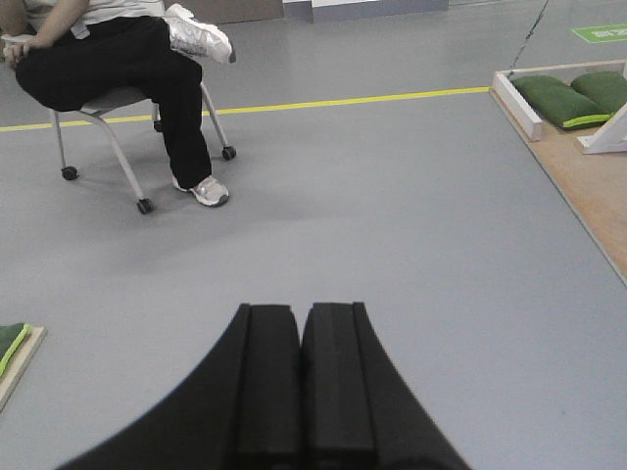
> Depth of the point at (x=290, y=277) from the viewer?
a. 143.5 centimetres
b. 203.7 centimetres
a
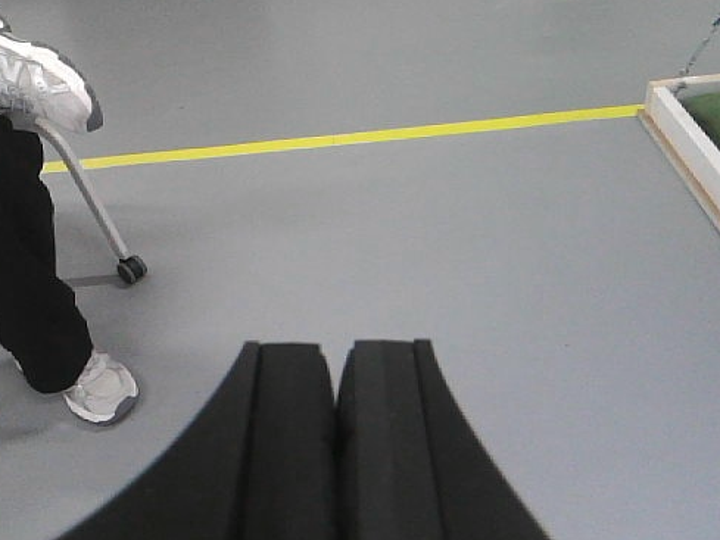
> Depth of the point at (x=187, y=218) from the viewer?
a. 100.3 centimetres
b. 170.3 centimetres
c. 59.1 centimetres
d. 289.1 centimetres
b
